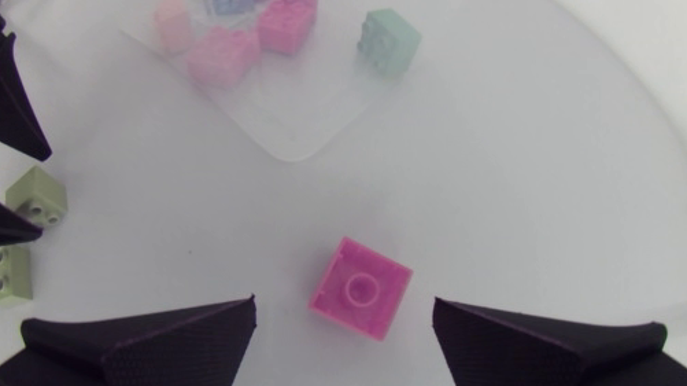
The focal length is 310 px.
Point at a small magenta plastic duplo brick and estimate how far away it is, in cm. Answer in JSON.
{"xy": [362, 287], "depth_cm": 11.8}
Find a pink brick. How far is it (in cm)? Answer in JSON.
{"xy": [285, 21], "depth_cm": 15.6}
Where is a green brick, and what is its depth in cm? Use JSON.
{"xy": [390, 41], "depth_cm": 15.4}
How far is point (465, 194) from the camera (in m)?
0.163
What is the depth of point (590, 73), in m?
0.248
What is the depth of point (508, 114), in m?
0.190
